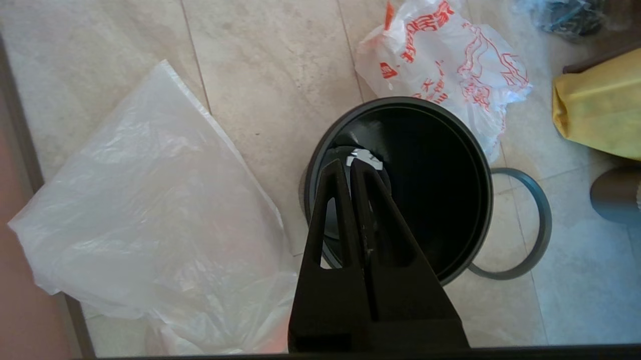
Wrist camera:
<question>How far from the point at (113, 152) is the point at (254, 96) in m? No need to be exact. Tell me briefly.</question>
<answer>About 0.27 m apart.</answer>
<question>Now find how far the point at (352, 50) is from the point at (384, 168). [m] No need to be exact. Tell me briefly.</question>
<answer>Around 0.26 m, point to point.</answer>
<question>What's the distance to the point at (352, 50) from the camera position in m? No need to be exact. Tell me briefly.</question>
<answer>Approximately 0.69 m.</answer>
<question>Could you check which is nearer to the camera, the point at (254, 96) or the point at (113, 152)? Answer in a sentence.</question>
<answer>The nearer one is the point at (113, 152).</answer>
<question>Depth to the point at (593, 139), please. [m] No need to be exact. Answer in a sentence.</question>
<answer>The camera is 0.72 m from the point at (593, 139).</answer>
